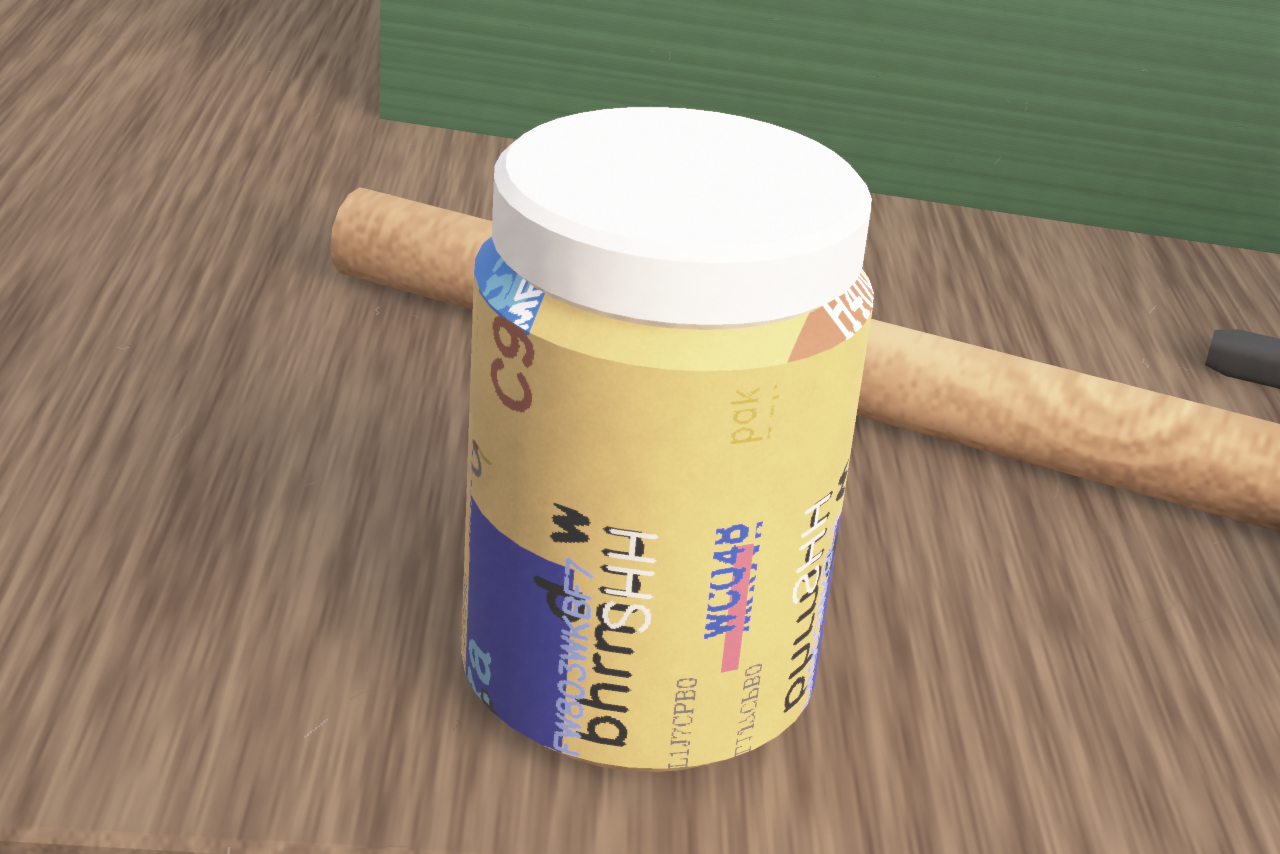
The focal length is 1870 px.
Whats the length of the jar @ (660, 431)
[A] 10.3 inches
[B] 4.8 inches
Answer: [B] 4.8 inches
Before I pick it up, is the jar @ (660, 431) wider than 4 inches?
[A] Yes
[B] No
Answer: [B] No
